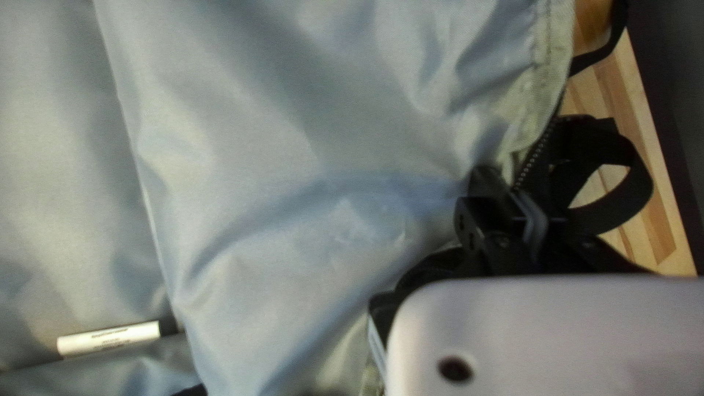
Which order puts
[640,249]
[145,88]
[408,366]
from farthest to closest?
[640,249] > [145,88] > [408,366]

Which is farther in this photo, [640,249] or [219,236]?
[640,249]

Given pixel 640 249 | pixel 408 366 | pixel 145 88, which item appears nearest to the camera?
pixel 408 366

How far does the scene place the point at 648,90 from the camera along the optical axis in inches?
13.77

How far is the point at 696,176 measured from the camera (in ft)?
1.33

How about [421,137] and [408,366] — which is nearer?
[408,366]

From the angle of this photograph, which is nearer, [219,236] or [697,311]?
[697,311]

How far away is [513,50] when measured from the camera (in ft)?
0.51

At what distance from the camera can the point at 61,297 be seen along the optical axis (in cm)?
18.8

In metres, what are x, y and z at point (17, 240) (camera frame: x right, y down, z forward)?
(-0.152, 0.023, 0.178)

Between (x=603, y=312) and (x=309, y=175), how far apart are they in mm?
119

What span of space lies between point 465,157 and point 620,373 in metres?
0.11

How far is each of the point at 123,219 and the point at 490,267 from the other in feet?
0.56

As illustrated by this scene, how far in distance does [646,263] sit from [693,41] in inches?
8.46

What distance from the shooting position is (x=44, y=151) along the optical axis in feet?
0.58

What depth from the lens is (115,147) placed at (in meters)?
0.19

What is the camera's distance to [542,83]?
0.15 m

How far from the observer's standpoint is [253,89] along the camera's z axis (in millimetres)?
166

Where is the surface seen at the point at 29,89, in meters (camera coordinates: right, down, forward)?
(-0.140, -0.046, 0.172)

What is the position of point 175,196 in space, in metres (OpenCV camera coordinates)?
(-0.077, 0.002, 0.176)

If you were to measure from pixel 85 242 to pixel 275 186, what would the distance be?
10.0 centimetres

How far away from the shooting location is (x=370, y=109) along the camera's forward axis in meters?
0.17

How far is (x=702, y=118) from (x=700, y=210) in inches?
3.78
